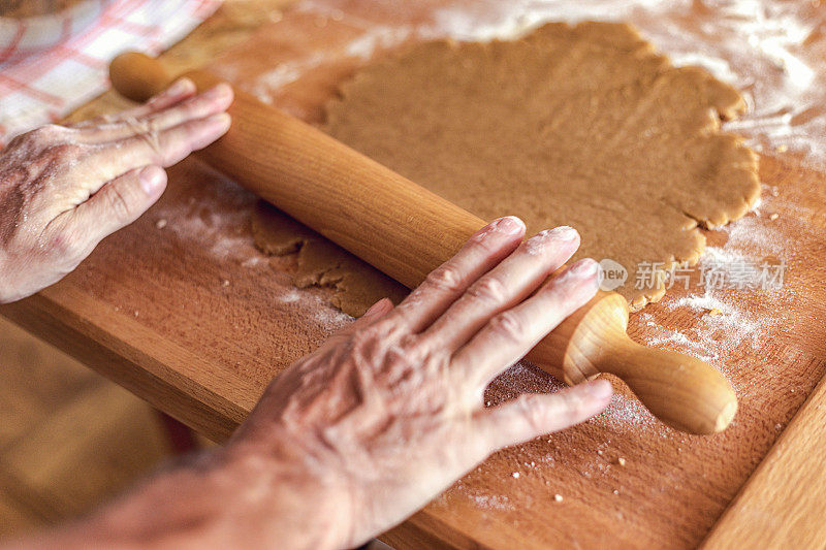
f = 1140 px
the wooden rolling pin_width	45 millimetres
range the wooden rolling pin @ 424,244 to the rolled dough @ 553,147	149 millimetres
